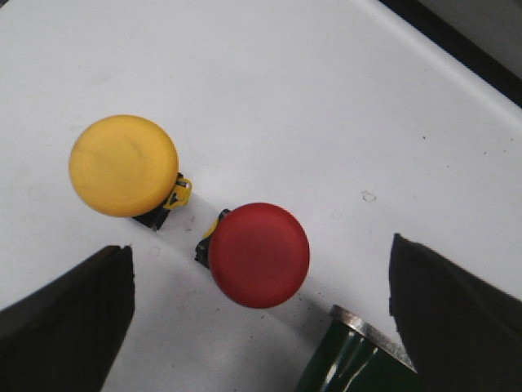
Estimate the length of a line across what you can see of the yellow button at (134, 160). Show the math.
True size ≈ 3.8 cm
Edge pixels: (117, 216), (147, 120)
Size in the image = √((147 - 117)² + (216 - 120)²) = 101 px
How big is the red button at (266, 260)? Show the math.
True size ≈ 3.9 cm
Edge pixels: (217, 224), (301, 286)
Size in the image = √((301 - 217)² + (286 - 224)²) = 104 px
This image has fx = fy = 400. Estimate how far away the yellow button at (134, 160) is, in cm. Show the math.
Depth = focal length × true size / size in the image = 400 × 3.8 / 101 = 15.0 cm
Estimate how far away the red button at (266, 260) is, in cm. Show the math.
Depth = focal length × true size / size in the image = 400 × 3.9 / 104 = 15.0 cm
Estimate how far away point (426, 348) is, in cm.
9.6
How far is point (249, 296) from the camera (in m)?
0.146
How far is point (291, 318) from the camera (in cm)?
22.0
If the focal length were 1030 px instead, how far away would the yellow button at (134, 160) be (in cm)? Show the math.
Depth = focal length × true size / size in the image = 1030 × 3.8 / 101 = 38.8 cm
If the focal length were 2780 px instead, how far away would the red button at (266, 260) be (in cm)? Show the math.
Depth = focal length × true size / size in the image = 2780 × 3.9 / 104 = 104.2 cm
